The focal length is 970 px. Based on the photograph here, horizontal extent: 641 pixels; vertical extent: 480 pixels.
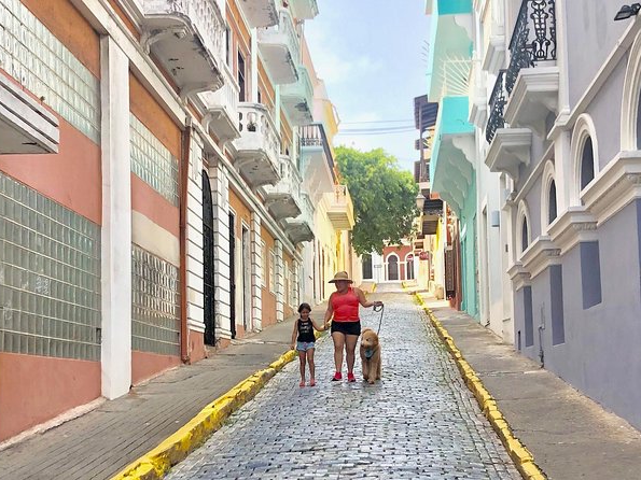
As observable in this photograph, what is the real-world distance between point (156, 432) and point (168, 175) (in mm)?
6109

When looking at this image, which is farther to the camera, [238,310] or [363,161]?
[363,161]

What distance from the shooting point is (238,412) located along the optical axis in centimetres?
1067

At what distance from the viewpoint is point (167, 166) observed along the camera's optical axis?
14.2 meters

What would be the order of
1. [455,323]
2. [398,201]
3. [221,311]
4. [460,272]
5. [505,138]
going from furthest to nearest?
1. [398,201]
2. [460,272]
3. [455,323]
4. [221,311]
5. [505,138]

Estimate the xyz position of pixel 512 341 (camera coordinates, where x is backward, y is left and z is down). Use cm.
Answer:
(-1711, -339, 180)

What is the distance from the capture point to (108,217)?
429 inches

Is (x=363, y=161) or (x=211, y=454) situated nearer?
(x=211, y=454)

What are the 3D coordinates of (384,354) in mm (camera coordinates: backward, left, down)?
(-16694, -1094, 1974)

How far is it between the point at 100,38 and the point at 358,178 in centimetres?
4143

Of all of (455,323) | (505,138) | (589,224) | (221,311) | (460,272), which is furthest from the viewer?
(460,272)

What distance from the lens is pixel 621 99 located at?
866cm

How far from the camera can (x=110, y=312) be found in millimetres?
10857

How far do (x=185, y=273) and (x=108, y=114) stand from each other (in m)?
4.30

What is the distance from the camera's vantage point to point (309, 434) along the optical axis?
902 cm

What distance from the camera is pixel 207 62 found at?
13.7 m

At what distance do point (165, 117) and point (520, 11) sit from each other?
5267 mm

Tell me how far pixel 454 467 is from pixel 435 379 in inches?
228

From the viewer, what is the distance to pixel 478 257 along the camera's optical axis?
75.9 ft

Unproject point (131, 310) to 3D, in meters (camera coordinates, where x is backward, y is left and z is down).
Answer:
(-12.02, 2.33, 0.87)

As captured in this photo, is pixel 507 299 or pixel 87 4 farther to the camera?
pixel 507 299

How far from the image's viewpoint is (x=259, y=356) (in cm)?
1592

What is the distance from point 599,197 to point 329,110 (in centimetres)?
3520
